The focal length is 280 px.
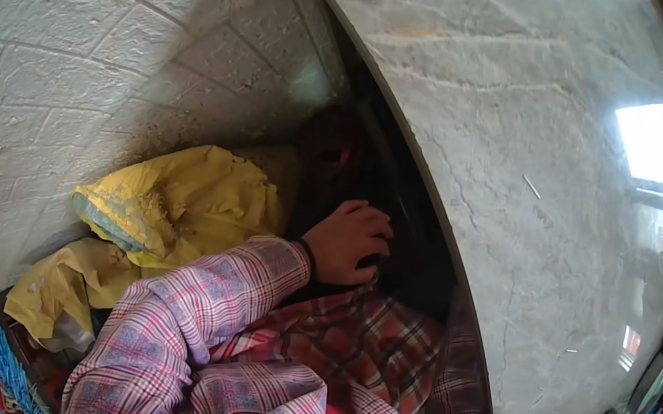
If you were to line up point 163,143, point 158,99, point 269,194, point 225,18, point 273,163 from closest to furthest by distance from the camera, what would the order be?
point 225,18, point 158,99, point 163,143, point 269,194, point 273,163

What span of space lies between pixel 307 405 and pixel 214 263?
0.556 ft

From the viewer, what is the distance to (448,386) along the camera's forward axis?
274 millimetres

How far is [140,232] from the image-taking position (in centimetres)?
39.5

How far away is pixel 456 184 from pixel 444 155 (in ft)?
0.054

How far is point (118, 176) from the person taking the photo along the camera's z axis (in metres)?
0.355

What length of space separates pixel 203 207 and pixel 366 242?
0.358 meters

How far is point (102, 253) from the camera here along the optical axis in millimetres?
576

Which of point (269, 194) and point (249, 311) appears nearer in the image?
point (249, 311)

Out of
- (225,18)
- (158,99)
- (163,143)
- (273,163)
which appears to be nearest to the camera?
(225,18)

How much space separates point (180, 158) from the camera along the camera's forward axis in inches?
17.67

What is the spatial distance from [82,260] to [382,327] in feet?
2.305

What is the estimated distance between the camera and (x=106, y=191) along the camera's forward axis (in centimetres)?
34.2

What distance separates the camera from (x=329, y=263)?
36.2 cm

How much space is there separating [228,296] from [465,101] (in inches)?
10.07

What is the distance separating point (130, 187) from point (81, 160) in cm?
10.5

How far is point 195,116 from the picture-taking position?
0.446 metres

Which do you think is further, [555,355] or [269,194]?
[269,194]

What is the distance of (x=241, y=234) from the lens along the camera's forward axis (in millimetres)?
628

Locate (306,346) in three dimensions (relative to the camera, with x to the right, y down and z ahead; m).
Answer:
(-0.033, 0.190, 0.350)

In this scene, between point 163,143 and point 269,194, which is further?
point 269,194

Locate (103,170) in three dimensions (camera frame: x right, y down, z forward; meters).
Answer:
(-0.423, -0.080, 0.398)

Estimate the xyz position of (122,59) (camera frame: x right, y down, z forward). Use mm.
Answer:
(-211, -160, 202)
